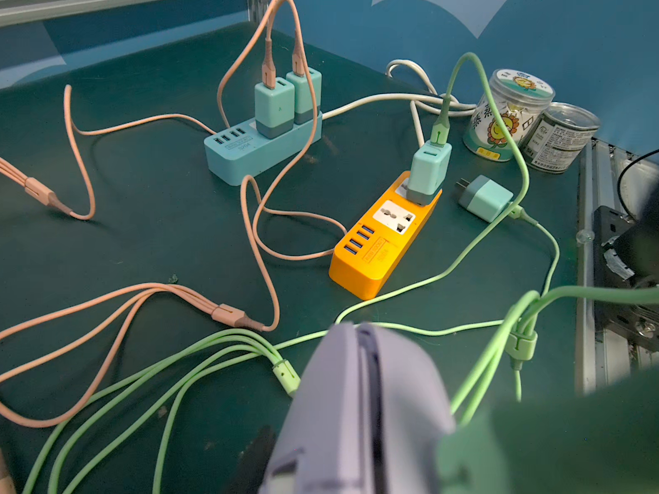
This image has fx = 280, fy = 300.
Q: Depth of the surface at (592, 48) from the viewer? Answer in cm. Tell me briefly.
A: Its depth is about 45.6 centimeters.
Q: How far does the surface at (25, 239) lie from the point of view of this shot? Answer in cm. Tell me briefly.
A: Looks like 23.7 centimeters.
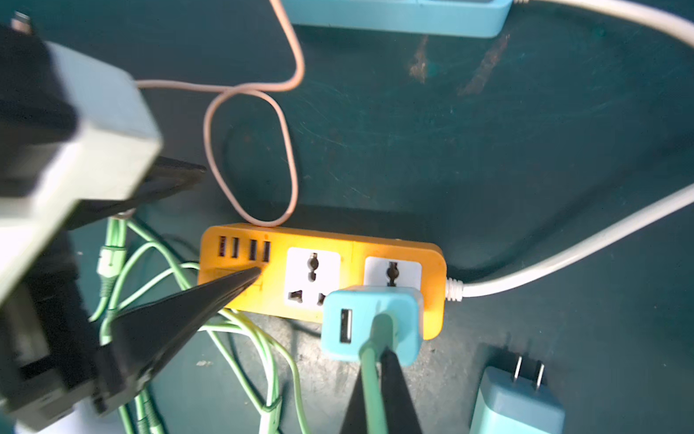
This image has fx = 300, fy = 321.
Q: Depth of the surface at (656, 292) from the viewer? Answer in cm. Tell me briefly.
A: Its depth is about 16.9 centimeters.
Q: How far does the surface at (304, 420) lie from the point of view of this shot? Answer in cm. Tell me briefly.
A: Looks like 21.9 centimeters.
